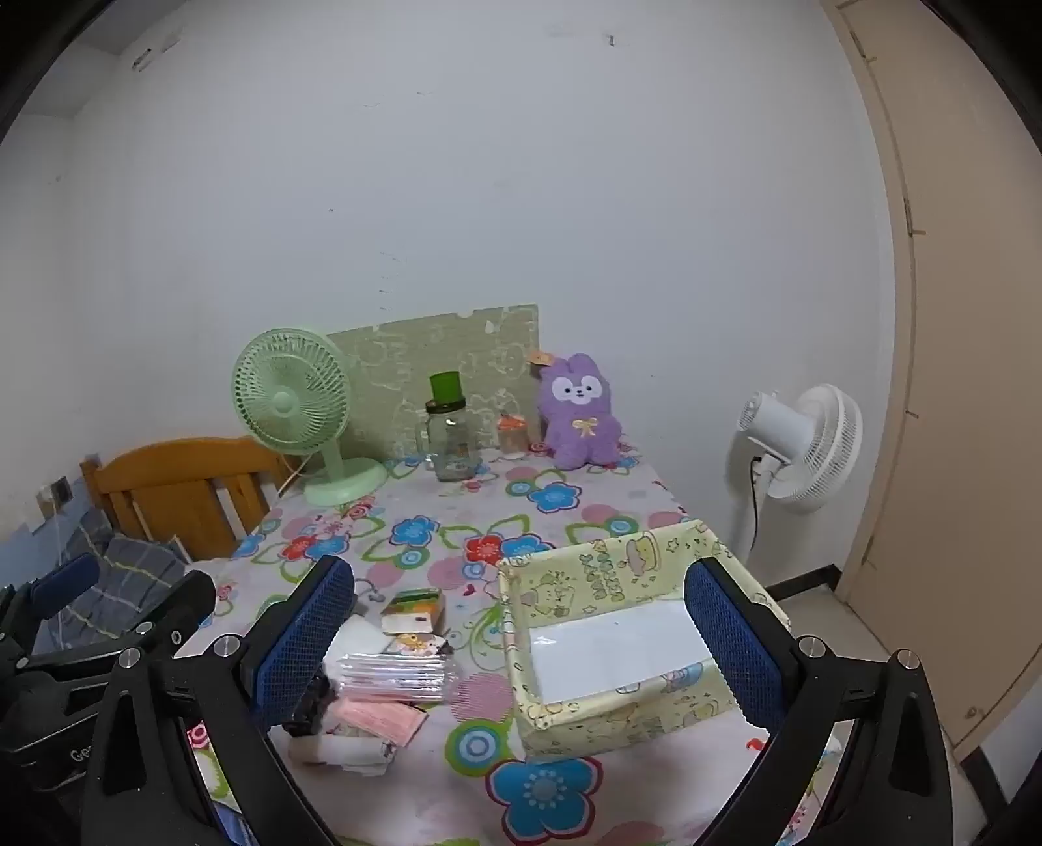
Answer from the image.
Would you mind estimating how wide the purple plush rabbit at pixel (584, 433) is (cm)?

about 11.9 centimetres

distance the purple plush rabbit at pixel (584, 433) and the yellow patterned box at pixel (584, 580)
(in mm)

about 373 millimetres

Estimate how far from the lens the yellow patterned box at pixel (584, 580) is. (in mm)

about 342 millimetres

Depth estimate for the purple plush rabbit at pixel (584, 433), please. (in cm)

about 68.3 centimetres

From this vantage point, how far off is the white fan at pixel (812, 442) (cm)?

about 64.2 centimetres

